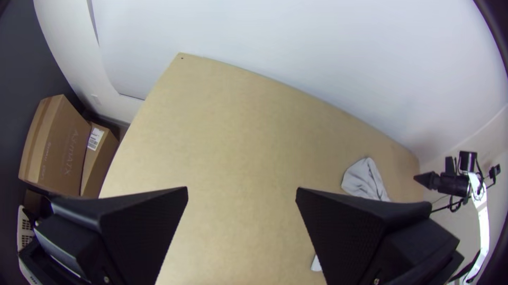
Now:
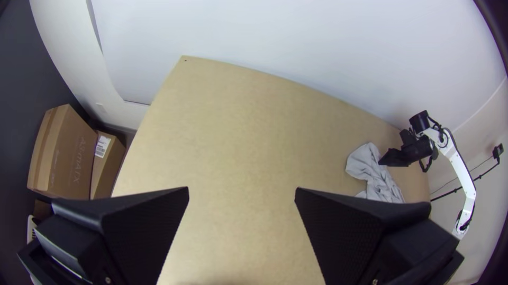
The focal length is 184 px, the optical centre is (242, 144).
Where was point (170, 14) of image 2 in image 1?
[169, 8]
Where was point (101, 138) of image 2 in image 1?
[95, 130]
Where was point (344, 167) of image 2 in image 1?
[340, 182]
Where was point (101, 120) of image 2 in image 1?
[96, 111]
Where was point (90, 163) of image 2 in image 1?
[82, 156]
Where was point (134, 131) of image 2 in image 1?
[127, 125]
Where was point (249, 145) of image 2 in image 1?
[242, 155]
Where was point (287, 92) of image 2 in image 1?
[287, 99]
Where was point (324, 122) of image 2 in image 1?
[323, 133]
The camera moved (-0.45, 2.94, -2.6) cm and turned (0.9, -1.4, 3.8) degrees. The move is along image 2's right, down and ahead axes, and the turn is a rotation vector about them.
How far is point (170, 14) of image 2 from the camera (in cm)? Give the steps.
In image 1: (169, 8)
Lens distortion: too large to triangulate
Depth: about 40.9 cm
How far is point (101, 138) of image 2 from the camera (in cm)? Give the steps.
In image 1: (95, 130)
Lens distortion: too large to triangulate
Depth: about 98.7 cm
